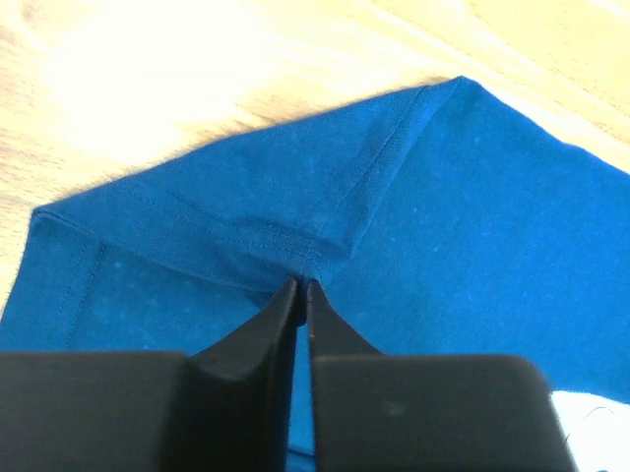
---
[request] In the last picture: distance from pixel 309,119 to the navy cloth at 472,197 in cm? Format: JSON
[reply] {"result_cm": 8.4}
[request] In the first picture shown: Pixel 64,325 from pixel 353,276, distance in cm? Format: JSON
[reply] {"result_cm": 12.3}
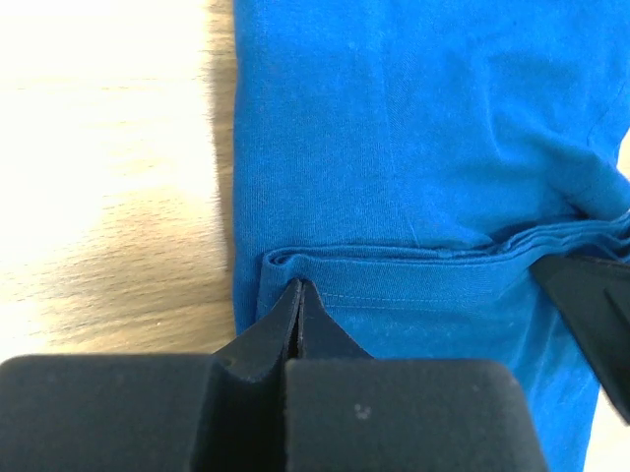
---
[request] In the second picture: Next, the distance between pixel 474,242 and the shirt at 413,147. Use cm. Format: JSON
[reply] {"result_cm": 5.4}
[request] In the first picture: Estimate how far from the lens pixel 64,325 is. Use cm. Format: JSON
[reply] {"result_cm": 15.5}
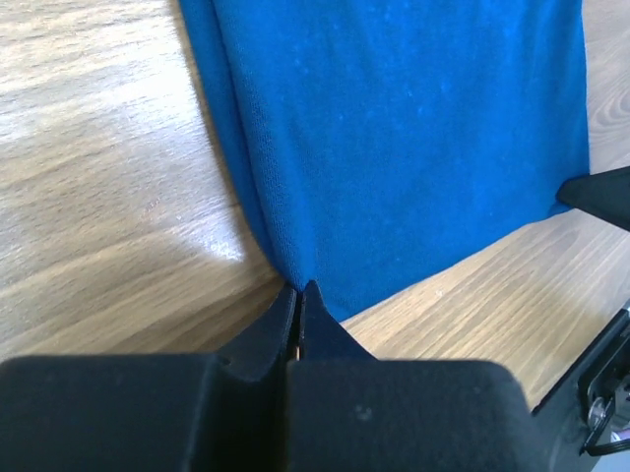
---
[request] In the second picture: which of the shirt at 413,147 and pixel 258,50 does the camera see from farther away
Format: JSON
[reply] {"result": "shirt at 413,147"}
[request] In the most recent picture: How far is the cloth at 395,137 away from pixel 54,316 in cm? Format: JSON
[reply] {"result_cm": 14.3}
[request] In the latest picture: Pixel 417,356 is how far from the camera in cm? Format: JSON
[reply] {"result_cm": 20.5}
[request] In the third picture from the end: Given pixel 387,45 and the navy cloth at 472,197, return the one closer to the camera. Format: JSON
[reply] {"result": "pixel 387,45"}
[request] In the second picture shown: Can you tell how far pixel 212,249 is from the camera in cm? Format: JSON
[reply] {"result_cm": 13.9}
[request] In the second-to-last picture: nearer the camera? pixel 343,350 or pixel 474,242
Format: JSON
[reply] {"result": "pixel 343,350"}
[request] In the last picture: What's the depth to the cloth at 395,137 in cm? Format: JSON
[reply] {"result_cm": 17.0}
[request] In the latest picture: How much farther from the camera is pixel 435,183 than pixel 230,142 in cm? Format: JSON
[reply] {"result_cm": 5.8}
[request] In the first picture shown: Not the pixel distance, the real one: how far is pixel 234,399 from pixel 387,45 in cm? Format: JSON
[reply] {"result_cm": 15.2}
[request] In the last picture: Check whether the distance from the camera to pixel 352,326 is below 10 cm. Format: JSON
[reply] {"result": false}
